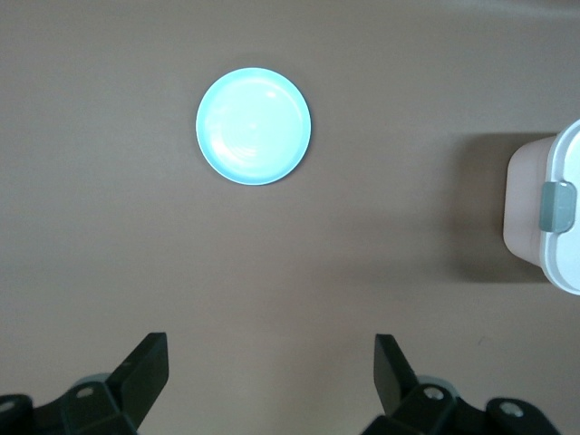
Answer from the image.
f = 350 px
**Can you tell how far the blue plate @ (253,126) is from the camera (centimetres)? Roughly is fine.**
58 cm.

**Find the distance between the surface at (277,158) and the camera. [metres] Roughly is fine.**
0.58 m.

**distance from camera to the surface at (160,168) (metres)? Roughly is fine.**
0.59 m.

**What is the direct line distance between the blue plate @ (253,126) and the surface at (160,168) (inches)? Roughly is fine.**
7 in.

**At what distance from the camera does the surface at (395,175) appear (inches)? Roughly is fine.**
23 in.

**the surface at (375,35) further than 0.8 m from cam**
No.

